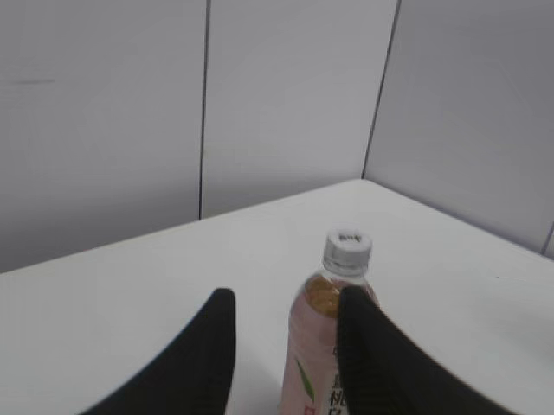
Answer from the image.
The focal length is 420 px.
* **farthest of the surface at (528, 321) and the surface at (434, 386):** The surface at (528, 321)
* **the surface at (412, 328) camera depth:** 0.45 meters
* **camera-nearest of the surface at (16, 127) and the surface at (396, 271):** The surface at (16, 127)
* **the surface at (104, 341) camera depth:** 0.37 meters
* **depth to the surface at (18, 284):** 0.42 meters
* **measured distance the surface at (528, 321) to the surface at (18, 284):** 0.55 meters
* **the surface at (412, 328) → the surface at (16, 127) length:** 0.47 meters
